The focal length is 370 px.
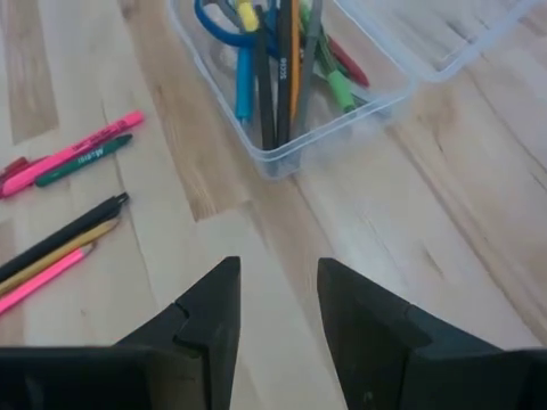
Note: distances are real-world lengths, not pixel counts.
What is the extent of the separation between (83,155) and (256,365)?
0.709 ft

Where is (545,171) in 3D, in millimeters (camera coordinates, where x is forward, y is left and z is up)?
(256, -178, 22)

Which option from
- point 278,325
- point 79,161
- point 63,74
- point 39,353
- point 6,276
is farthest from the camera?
point 63,74

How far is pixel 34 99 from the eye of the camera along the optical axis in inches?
13.41

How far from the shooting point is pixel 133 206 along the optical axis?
27.7 centimetres

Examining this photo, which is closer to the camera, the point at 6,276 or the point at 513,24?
the point at 6,276

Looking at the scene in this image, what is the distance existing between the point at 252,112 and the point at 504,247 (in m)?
0.20

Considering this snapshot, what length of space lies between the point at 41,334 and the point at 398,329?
0.858 feet

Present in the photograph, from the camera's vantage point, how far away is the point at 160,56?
13.62 inches

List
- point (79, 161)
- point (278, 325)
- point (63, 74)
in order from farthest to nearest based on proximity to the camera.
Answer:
point (63, 74)
point (79, 161)
point (278, 325)

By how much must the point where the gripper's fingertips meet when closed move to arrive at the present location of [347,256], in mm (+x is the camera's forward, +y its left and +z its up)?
(136, -45, -14)

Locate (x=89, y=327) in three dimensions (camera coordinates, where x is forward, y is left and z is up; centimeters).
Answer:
(24.1, 12.5, -8.3)

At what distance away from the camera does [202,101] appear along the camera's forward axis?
0.32 metres

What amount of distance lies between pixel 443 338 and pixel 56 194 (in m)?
0.31

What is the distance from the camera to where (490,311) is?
0.22 m

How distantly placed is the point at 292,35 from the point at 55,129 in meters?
0.22

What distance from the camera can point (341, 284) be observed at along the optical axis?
0.09 metres

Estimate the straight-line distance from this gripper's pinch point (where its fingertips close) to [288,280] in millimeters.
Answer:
136

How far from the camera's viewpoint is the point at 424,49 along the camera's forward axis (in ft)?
1.03

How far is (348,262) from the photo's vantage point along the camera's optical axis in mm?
243

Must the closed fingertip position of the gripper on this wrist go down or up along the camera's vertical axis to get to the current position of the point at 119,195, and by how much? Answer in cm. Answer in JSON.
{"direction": "up", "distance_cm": 2.7}

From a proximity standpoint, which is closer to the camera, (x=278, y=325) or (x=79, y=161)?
(x=278, y=325)

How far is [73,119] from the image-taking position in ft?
1.06

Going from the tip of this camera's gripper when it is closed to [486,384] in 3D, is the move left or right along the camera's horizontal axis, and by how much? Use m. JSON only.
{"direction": "right", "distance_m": 0.023}

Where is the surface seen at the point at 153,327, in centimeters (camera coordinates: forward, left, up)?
(6.3, 2.1, -2.2)

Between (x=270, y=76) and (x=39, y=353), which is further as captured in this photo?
(x=270, y=76)

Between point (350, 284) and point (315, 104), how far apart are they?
0.24 meters
